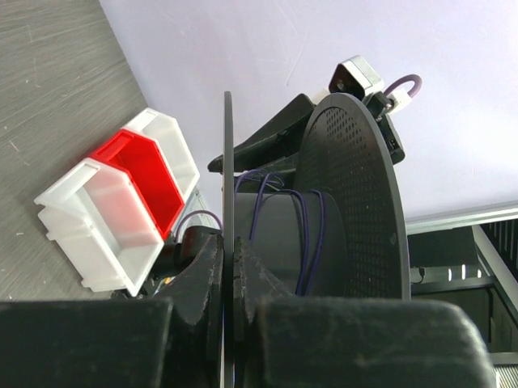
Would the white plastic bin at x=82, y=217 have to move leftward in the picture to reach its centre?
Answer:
no
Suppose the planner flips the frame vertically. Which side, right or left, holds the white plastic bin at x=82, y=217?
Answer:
left
